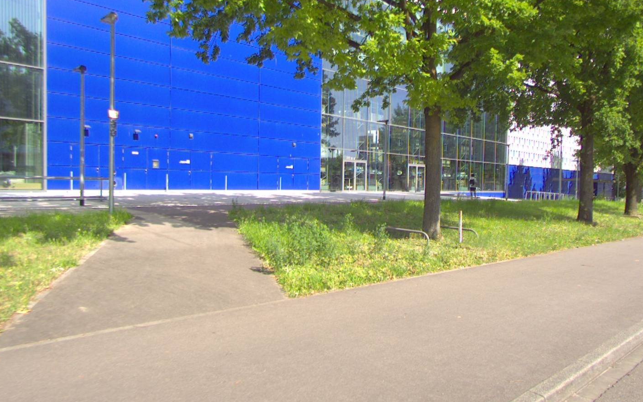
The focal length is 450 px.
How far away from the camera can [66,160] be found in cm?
1992

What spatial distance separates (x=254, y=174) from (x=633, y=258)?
2045 centimetres

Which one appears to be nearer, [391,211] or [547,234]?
[547,234]

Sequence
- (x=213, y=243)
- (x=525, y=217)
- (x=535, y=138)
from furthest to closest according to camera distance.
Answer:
1. (x=535, y=138)
2. (x=525, y=217)
3. (x=213, y=243)

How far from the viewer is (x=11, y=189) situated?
18.5 m

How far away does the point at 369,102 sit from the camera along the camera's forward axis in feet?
50.0

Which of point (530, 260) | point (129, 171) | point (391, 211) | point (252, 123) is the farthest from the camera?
point (252, 123)

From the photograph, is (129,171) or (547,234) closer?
(547,234)

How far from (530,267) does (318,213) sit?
21.2 ft

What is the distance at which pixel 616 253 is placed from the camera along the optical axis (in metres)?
10.7

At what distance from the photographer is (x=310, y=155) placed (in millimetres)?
30304

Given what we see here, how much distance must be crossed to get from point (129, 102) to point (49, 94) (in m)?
3.49

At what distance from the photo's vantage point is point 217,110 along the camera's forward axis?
25.2 meters

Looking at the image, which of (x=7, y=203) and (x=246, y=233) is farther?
(x=7, y=203)

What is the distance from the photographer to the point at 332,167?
2190 inches

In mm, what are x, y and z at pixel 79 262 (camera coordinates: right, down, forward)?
(-3383, 828, 6207)

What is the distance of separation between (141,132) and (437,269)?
1871 centimetres

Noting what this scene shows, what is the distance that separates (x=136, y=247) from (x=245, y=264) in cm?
207

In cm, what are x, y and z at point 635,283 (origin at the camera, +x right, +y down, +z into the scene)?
(503, 127, 749)

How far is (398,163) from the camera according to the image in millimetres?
60196

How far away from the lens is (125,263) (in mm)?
6464

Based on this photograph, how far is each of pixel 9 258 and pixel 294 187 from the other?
2335 centimetres

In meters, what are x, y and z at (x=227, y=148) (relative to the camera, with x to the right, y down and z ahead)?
(-5.39, -2.89, 25.75)
